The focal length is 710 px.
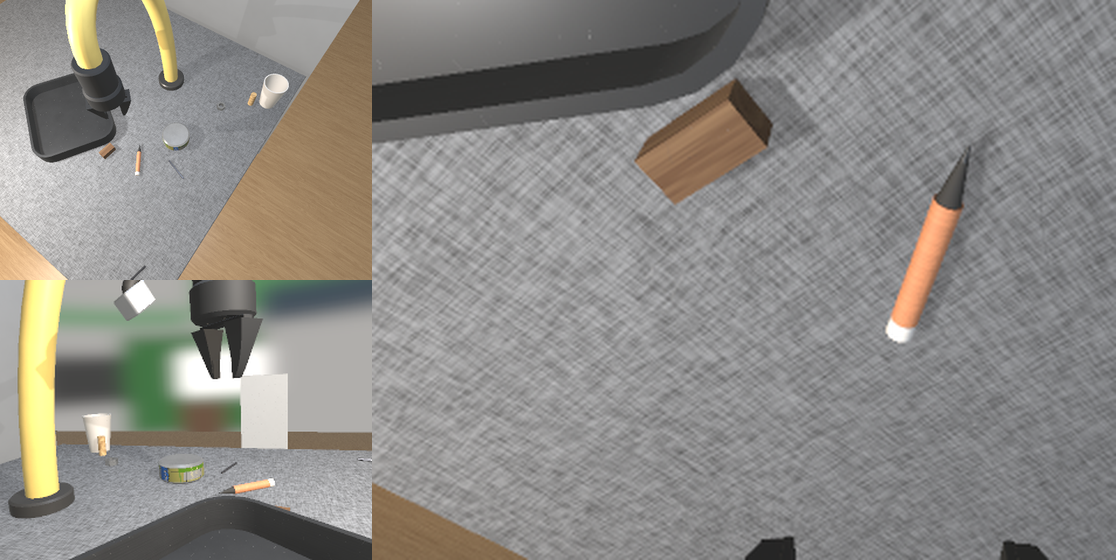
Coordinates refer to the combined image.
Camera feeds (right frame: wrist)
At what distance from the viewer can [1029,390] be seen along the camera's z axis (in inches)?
13.41

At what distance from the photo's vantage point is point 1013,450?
369 millimetres

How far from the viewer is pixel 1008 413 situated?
1.156 feet

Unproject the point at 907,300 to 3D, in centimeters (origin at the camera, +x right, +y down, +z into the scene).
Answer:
(7.1, 0.9, 30.2)

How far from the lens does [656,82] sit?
0.227 meters

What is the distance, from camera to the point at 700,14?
9.87 inches

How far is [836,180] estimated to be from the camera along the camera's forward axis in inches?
11.22

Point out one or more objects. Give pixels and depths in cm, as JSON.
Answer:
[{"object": "block", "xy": [704, 141], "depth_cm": 26.2}, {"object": "marker", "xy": [927, 254], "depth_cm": 28.5}]

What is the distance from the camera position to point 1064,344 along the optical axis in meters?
0.319

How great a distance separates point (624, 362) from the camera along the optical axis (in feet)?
1.203
